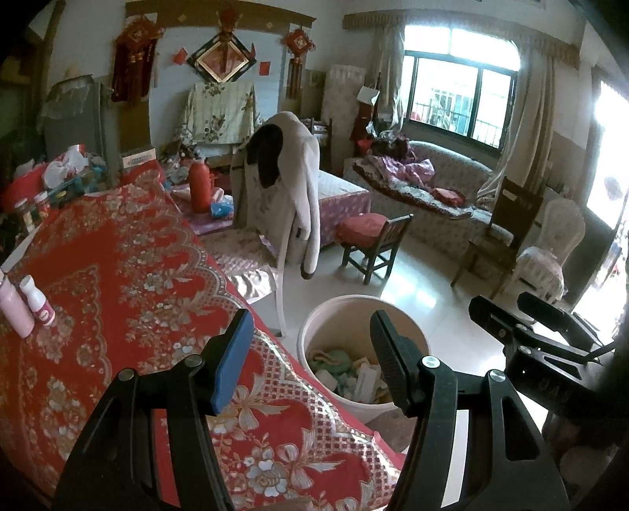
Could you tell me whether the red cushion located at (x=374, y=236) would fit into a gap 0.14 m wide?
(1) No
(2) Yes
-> 1
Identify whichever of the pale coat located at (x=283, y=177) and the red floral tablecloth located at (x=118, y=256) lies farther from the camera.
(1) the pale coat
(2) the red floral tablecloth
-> 1
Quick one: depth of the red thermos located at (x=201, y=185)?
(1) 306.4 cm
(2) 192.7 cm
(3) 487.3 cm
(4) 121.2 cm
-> 4
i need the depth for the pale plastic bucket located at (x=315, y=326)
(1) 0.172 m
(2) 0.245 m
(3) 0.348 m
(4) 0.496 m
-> 4
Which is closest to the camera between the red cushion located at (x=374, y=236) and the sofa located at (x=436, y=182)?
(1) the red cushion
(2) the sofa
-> 1
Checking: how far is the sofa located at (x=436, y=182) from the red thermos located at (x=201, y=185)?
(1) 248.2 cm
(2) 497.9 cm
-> 1
